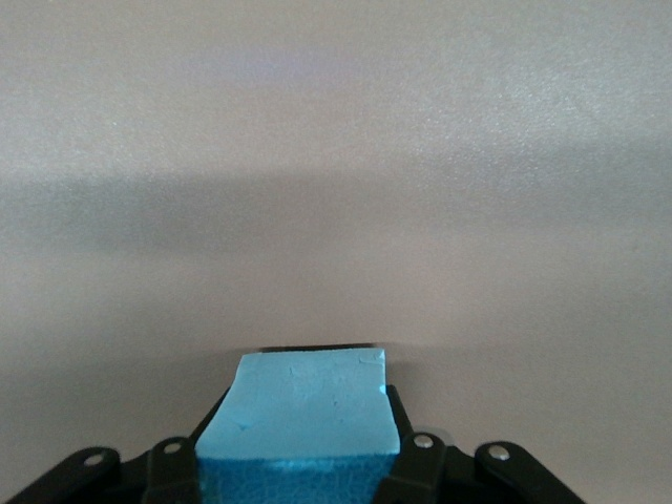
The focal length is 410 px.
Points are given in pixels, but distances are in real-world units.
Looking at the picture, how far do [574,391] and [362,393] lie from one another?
3.95 inches

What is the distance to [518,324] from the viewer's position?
0.540 ft

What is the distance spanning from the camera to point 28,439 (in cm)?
18.1

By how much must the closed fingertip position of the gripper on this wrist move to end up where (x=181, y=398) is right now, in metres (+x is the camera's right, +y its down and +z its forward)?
(-0.057, 0.003, 0.011)

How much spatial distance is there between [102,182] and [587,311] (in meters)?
0.198

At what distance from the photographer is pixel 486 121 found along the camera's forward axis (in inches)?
5.83

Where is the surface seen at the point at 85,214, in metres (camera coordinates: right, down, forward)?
(-0.099, -0.015, 0.158)

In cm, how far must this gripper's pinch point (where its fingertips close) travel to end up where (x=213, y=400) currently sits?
4.5

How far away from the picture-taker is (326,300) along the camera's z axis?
0.538ft

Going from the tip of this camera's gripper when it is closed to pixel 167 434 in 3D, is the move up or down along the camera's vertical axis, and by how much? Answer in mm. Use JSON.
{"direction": "down", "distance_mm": 20}

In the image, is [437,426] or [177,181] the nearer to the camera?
[177,181]

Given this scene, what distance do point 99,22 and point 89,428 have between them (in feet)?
0.546

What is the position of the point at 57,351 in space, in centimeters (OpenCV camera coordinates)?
(-12.0, 4.2, 17.1)

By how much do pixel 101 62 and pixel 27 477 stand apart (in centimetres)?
18.5

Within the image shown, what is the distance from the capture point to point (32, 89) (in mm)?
149

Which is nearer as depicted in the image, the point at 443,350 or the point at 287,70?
the point at 287,70

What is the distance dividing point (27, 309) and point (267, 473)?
0.434 ft

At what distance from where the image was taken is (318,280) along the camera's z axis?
16.2 centimetres

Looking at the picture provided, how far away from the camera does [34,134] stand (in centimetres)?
15.2

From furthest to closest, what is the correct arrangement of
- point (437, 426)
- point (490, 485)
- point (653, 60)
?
point (437, 426)
point (653, 60)
point (490, 485)

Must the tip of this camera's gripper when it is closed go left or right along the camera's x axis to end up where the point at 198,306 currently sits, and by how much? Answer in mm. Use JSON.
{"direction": "left", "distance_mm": 46}

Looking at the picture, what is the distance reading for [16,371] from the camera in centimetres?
17.4

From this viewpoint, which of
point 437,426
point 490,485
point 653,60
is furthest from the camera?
point 437,426

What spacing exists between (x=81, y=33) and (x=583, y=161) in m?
0.189

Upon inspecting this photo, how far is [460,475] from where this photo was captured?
0.346 ft

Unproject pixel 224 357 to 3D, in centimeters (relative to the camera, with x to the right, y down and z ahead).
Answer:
(-4.8, 4.4, 17.0)
